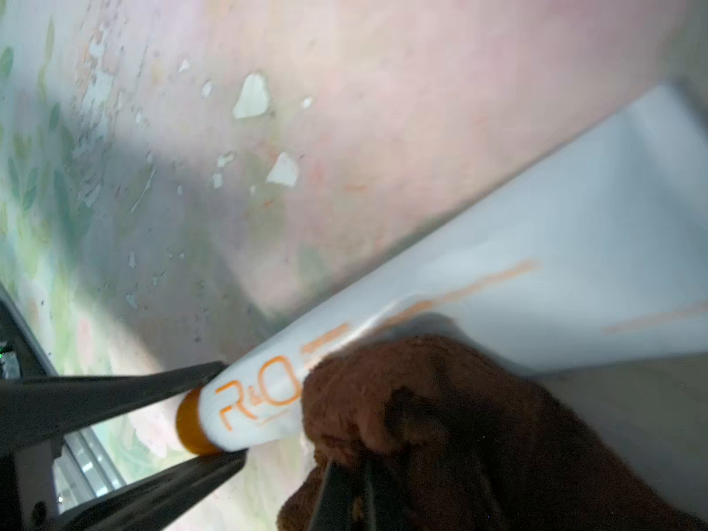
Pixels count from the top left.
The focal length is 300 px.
Which one's nearer, the tube @ (565, 229) or pixel (196, 257)?

The tube @ (565, 229)

What distance separates pixel (330, 171) from the camera?

11.2 cm

Report the depth value at pixel (288, 305).

12.4 cm

How far is pixel (213, 374) from me, looking through this camera?

12.3 cm

